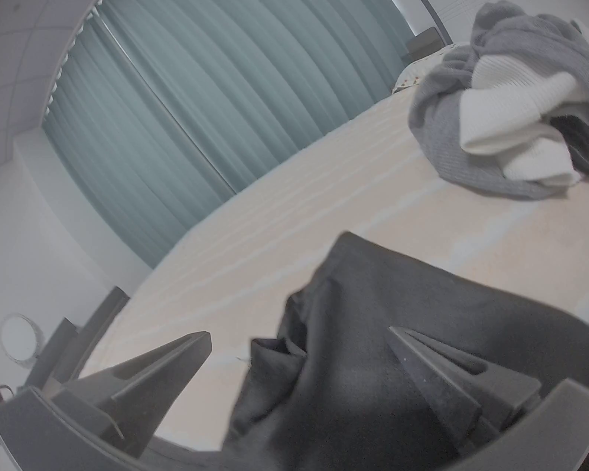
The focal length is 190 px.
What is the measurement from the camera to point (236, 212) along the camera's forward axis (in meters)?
0.65

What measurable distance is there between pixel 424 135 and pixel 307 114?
1204 mm

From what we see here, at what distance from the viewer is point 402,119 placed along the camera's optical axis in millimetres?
359

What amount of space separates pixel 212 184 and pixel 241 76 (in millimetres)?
817

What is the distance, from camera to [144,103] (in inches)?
42.14

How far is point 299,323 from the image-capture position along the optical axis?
11.8 centimetres

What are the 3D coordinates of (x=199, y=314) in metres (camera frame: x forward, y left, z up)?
(0.228, 0.125, -0.105)

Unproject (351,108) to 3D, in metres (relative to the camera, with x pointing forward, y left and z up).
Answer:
(1.126, -0.383, 0.850)

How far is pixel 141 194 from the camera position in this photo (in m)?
1.49

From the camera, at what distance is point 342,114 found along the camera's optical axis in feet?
3.77

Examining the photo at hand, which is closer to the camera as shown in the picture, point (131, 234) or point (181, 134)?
point (181, 134)

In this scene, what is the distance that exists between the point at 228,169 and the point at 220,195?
0.23m

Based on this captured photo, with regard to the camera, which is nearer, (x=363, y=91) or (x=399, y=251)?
(x=399, y=251)

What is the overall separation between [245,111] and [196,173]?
1.999 ft

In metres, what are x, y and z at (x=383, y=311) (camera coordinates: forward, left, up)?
(0.093, -0.047, -0.041)

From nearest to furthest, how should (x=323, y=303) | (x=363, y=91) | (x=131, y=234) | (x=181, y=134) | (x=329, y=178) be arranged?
(x=323, y=303), (x=329, y=178), (x=363, y=91), (x=181, y=134), (x=131, y=234)

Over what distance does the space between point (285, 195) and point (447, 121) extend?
32.6cm

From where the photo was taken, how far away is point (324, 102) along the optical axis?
1113mm

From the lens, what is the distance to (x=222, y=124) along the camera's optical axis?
1192 mm

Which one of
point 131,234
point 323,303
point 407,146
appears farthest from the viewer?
point 131,234

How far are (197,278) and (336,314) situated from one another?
327 mm

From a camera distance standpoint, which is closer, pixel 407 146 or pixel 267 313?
pixel 267 313

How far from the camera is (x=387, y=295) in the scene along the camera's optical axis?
0.10m
